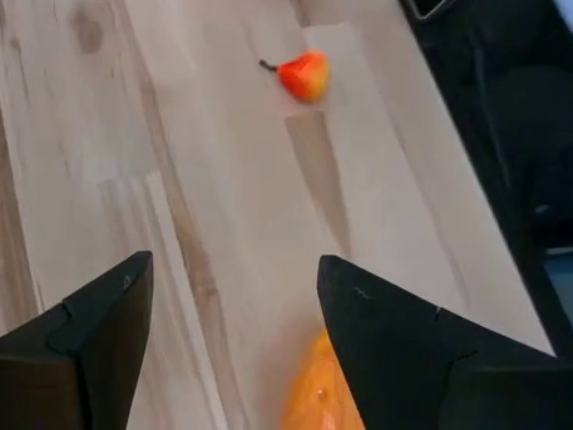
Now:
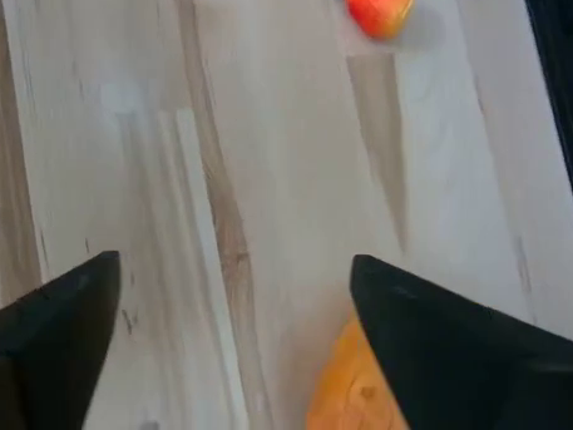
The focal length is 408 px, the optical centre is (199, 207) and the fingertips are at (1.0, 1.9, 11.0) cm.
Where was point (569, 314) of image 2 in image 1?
[499, 306]
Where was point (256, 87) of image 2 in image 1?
[211, 149]
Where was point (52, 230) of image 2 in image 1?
[46, 280]
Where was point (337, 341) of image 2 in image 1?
[301, 357]
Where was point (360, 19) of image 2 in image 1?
[291, 87]
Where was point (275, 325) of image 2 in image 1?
[246, 348]
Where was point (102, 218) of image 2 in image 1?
[89, 268]
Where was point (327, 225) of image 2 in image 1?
[282, 258]
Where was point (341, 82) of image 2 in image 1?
[282, 138]
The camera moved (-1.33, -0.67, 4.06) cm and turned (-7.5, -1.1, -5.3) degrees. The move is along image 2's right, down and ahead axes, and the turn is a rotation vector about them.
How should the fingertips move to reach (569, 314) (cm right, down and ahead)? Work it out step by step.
In image 1: (499, 306)
Lens distortion: small
Without the rotation = (499, 306) rotated by (7.5, 1.1, 5.3) degrees = (495, 279)
Shift in x = 495 - 569 = -74 px
Pixels from centre = 495 - 199 = 296 px
Depth = (focal length · move right - pixels from centre · move ahead) / shift = (408 · (-1.33) - 296 · 4.06) / (-74) = (-542.64 - 1201.76) / (-74) = -1744.4 / (-74) = 23.6 cm
Right of the camera ≈ 21.7 cm
Down from the camera ≈ 6.2 cm
Offset = (right, down, depth) - fingertips = (21.7, 6.2, 23.6) - (1.0, 1.9, 11.0) = (20.7, 4.3, 12.6) cm
Is that point where the fingertips would close? no
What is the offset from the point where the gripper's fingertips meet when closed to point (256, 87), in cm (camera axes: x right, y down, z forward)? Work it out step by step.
In image 1: (211, 149)
Lens distortion: small
Without the rotation = (211, 149) rotated by (7.5, 1.1, 5.3) degrees = (227, 95)
Shift in x = 227 - 256 = -29 px
Pixels from centre = 227 - 199 = 28 px
Depth = (focal length · move right - pixels from centre · move ahead) / shift = (408 · (-1.33) - 28 · 4.06) / (-29) = (-542.64 - 113.68) / (-29) = -656.32 / (-29) = 22.6 cm
Right of the camera = (x - centre x) · depth / focal length = (256 - 199) · 22.6 / 408 = 3.2 cm
Down from the camera = (y - centre y) · depth / focal length = (87 - 207) · 22.6 / 408 = -6.6 cm
Offset = (right, down, depth) - fingertips = (3.2, -6.6, 22.6) - (1.0, 1.9, 11.0) = (2.2, -8.5, 11.6) cm
Is that point where the fingertips would close? no
